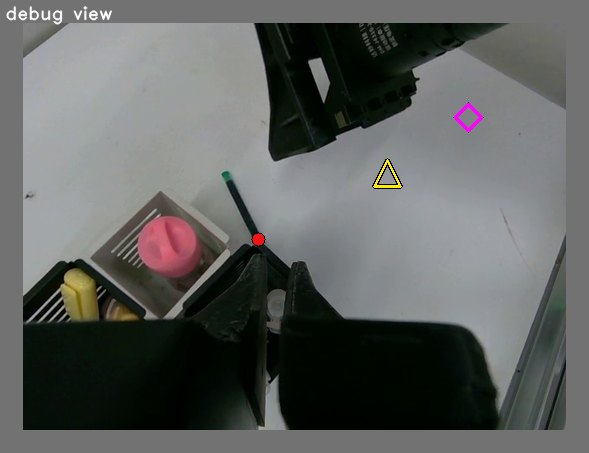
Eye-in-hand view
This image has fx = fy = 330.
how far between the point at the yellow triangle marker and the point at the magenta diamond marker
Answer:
About 0.157 m
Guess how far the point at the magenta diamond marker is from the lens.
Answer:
About 0.459 m
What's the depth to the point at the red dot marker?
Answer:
About 0.373 m
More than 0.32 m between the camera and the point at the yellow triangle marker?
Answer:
Yes
